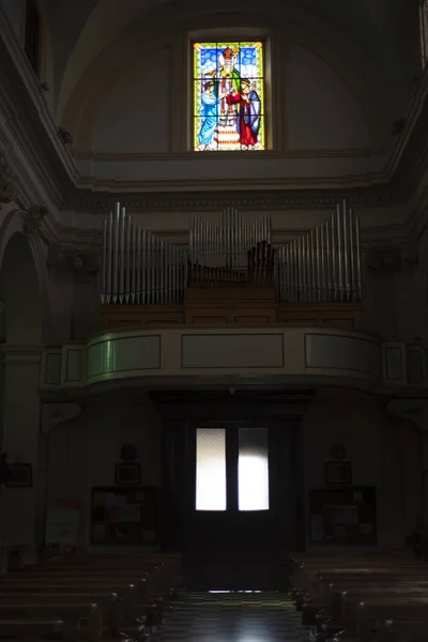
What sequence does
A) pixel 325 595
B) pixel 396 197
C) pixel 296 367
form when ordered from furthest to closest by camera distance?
pixel 396 197
pixel 296 367
pixel 325 595

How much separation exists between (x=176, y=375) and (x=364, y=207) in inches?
218

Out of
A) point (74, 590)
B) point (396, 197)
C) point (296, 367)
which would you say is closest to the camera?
point (74, 590)

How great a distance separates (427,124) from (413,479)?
6158 millimetres

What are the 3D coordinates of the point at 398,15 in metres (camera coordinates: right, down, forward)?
(3.39, -5.61, 15.41)

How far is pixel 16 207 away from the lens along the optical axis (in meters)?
12.8

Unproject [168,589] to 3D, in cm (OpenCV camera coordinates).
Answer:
(-60, 354, 1107)

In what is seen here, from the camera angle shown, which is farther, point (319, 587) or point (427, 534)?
point (427, 534)

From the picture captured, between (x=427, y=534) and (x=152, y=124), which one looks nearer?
(x=427, y=534)

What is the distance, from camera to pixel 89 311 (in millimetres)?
15875

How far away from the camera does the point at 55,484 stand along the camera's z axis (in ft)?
49.9

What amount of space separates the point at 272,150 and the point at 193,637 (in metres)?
10.1

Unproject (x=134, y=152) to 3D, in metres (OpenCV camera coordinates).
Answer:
(-1.58, -3.34, 16.61)

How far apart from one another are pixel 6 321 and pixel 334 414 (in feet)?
20.2

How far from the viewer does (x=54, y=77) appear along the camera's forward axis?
51.9 feet

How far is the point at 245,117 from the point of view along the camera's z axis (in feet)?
56.0

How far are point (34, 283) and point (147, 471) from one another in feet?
13.0

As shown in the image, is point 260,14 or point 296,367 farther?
point 260,14

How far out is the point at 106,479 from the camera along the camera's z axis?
15344mm

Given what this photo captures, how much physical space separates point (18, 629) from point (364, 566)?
594 cm

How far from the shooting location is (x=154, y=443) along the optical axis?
608 inches

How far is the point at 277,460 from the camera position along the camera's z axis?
15.1 m

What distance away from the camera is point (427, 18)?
1437 centimetres
